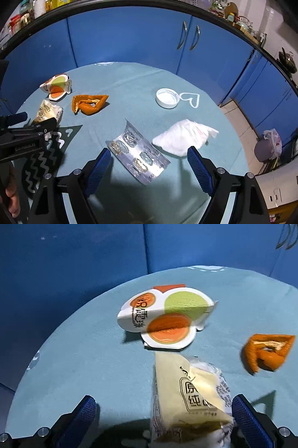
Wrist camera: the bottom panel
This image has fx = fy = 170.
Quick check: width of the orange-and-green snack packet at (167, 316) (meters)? 0.060
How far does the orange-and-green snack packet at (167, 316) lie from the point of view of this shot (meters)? 0.132
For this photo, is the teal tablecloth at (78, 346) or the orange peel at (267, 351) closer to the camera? orange peel
